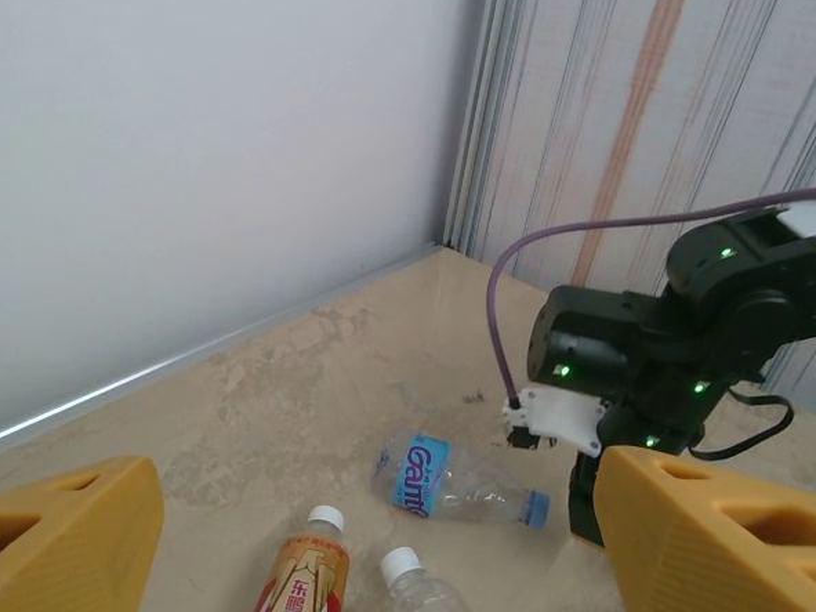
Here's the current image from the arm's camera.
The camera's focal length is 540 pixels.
In its own frame, the gripper should go toward the white cap seen at 403,560 by 2.5 cm right and 30.7 cm down.
Measured along the approach axis, the fingertips are short of the white cap seen at 403,560 by 20.7 cm.
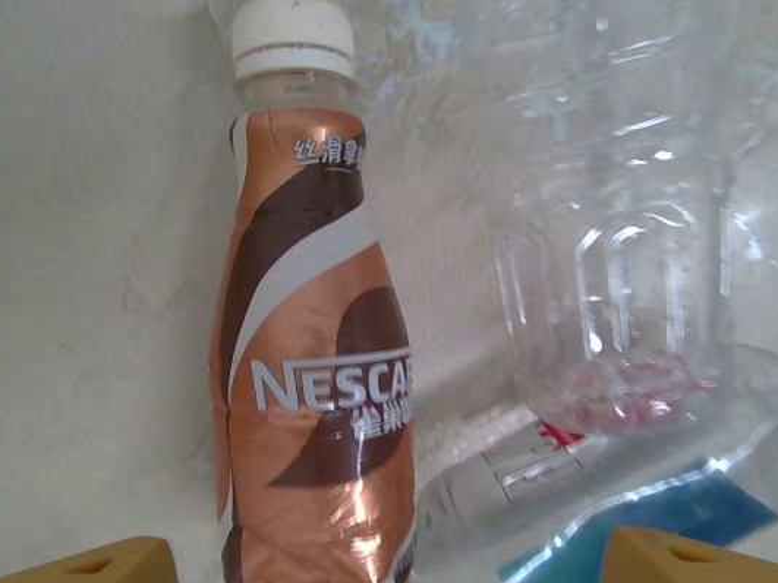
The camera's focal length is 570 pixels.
In its own frame, the gripper should go toward the brown-label bottle by 1.9 cm left and 0.8 cm up.
Measured along the approach axis, the fingertips are short of the brown-label bottle by 5.5 cm.
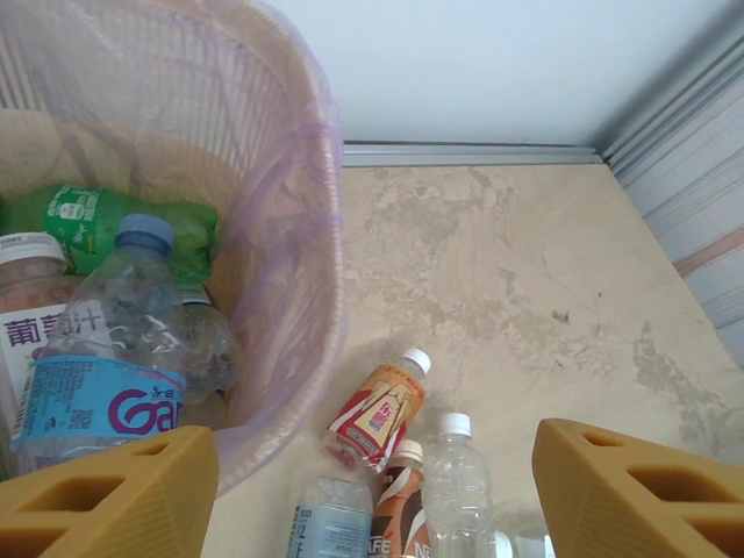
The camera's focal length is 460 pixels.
Measured along the approach axis, the fingertips are short of the blue-capped bottle seen at 105,386 by 9.5 cm.
